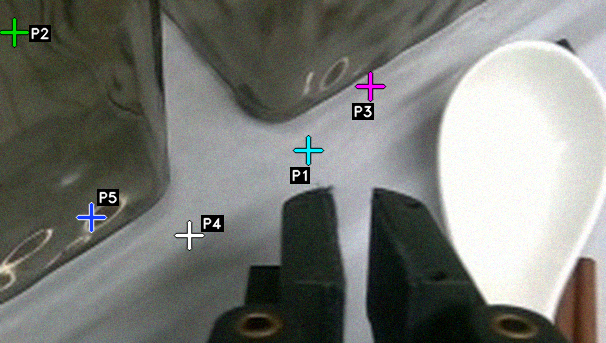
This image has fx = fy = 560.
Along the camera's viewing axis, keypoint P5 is 10.7 centimetres out.
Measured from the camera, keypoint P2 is 6.2 centimetres away.
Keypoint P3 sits 15.2 centimetres from the camera.
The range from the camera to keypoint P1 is 13.9 centimetres.
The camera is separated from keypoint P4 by 12.3 centimetres.
